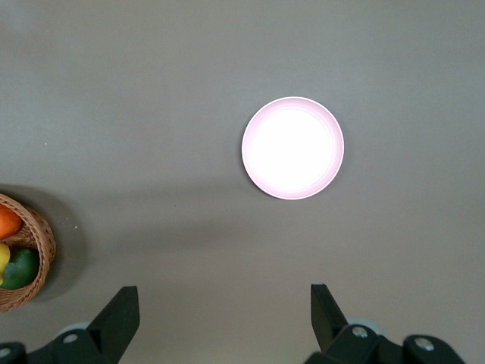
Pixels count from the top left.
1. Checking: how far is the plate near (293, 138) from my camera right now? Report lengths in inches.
23 inches
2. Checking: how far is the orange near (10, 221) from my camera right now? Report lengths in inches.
21 inches
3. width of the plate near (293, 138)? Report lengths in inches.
8 inches
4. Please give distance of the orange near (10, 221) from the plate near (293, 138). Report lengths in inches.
22 inches
